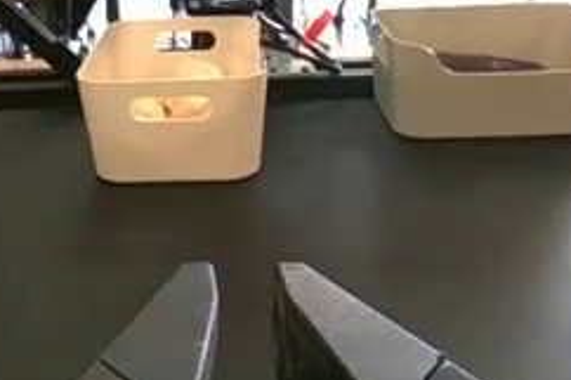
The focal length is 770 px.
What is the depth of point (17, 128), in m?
0.669
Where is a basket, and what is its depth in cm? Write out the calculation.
Pixel: (173, 121)
Edge pixels: (84, 102), (265, 97)
Size in the image = sqrt((265 - 84)**2 + (102 - 97)**2) = 181 px
Physical size ~ 12.3 cm
Distance = focal length * physical size / size in the image = 770 * 12.3 / 181 = 52.3 cm
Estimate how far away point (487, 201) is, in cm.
48.2
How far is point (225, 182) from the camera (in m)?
0.535
